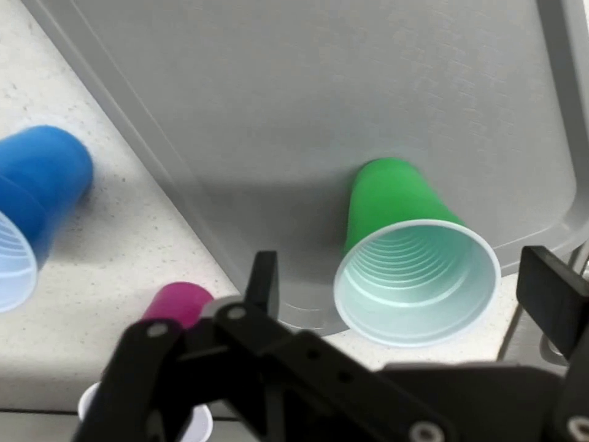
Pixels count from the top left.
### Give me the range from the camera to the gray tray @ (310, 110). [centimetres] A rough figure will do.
It's about 32 cm away.

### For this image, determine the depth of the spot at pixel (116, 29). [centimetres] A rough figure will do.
It's about 30 cm away.

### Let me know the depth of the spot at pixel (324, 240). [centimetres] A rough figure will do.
The camera is 38 cm from the spot at pixel (324, 240).

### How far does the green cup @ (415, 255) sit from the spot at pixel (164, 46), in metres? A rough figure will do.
I get 0.22 m.

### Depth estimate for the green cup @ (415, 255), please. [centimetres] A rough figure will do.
Roughly 31 cm.

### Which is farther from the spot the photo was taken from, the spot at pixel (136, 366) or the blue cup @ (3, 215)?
The blue cup @ (3, 215).

